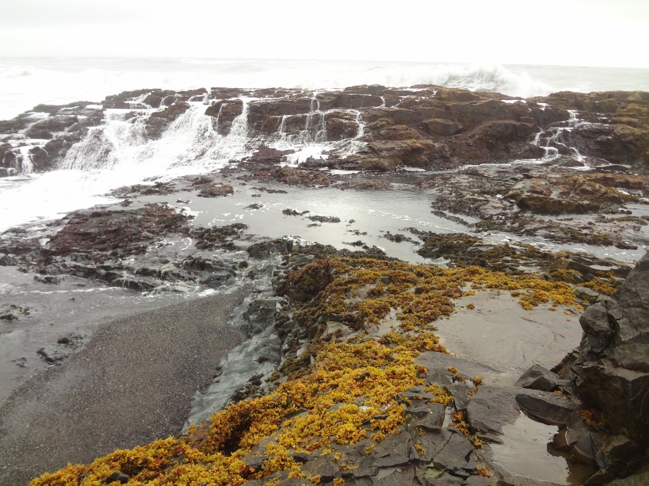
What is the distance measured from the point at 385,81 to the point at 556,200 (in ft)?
194

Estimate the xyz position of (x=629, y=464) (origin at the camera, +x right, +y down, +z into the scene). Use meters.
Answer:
(3.88, 2.83, 4.66)

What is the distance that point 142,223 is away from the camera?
23.1 metres

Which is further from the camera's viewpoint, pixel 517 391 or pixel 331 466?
pixel 517 391

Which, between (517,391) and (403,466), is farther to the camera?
(517,391)

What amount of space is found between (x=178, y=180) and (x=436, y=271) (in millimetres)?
25645

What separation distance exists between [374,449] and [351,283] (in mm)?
8139

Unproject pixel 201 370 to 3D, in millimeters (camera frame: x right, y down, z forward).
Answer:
(-3969, 4133, 11828)

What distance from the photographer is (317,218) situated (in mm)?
23938

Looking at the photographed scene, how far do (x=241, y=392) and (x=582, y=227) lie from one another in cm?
2057

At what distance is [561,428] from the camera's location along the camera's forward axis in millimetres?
6043

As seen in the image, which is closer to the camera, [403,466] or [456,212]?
[403,466]

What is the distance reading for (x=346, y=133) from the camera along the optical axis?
40219 mm

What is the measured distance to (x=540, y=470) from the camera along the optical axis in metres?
5.41

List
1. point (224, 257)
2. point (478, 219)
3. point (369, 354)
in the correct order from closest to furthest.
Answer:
point (369, 354) < point (224, 257) < point (478, 219)

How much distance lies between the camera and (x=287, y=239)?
20.3 meters

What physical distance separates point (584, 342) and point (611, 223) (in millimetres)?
18535

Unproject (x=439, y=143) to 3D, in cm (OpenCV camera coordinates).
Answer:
(1228, -1066, 3903)

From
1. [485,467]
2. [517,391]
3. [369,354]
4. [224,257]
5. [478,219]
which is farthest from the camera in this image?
[478,219]

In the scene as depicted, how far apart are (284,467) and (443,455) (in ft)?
8.34

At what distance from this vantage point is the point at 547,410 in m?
6.32

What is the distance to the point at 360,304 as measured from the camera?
12.2 meters

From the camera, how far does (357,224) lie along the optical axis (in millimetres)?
22922
